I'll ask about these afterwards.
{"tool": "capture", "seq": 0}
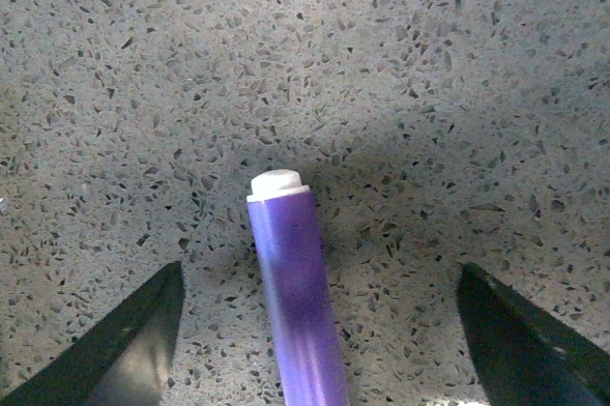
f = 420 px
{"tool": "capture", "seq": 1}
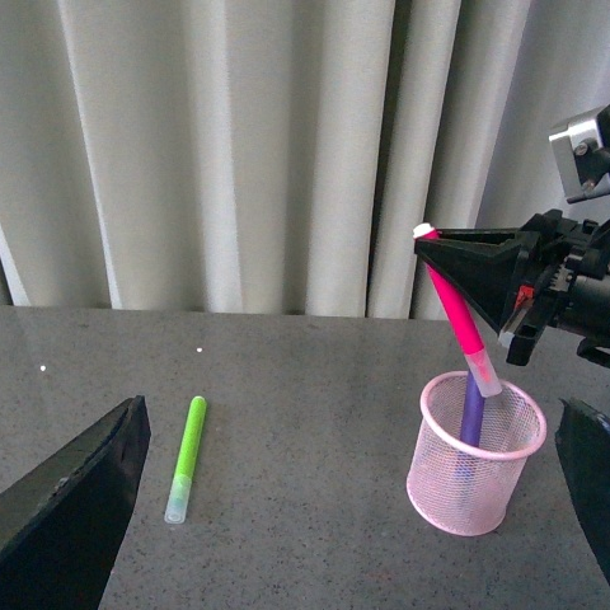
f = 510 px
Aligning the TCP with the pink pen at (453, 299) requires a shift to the right.
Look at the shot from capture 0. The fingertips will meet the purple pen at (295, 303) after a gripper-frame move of 0.2 in to the left, 0.0 in down and 0.3 in back.
